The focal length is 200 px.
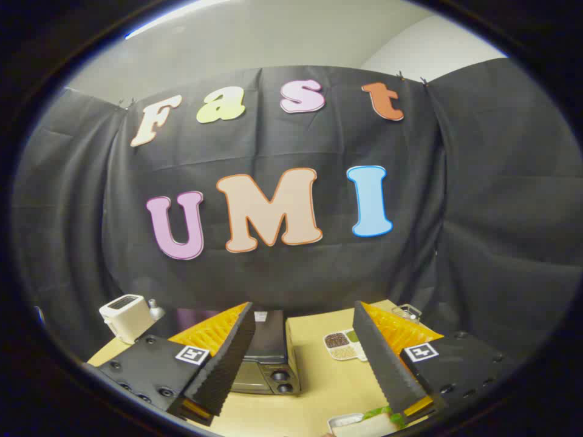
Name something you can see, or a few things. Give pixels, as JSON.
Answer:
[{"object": "tabletop", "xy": [322, 382]}, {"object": "small white dish", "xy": [345, 420]}]

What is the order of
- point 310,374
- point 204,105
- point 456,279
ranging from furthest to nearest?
point 204,105, point 456,279, point 310,374

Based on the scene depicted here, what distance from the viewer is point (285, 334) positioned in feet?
1.164

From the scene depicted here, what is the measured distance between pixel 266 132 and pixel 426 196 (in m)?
0.735

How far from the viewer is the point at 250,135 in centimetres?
70.6

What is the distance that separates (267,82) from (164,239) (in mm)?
918

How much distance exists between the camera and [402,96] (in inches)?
27.41

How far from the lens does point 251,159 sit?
2.313 feet

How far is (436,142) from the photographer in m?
0.676

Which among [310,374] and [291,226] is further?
[291,226]

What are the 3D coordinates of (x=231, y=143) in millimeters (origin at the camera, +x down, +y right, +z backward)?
(-336, -240, -706)

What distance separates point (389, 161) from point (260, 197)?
0.541 m

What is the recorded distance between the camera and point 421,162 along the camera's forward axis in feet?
2.288

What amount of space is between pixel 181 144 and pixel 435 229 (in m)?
1.203

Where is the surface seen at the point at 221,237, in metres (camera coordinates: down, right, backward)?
(0.080, -0.264, -0.711)

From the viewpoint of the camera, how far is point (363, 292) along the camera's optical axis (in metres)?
0.726

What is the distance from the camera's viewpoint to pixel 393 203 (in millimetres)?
722

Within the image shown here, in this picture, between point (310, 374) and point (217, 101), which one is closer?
point (310, 374)
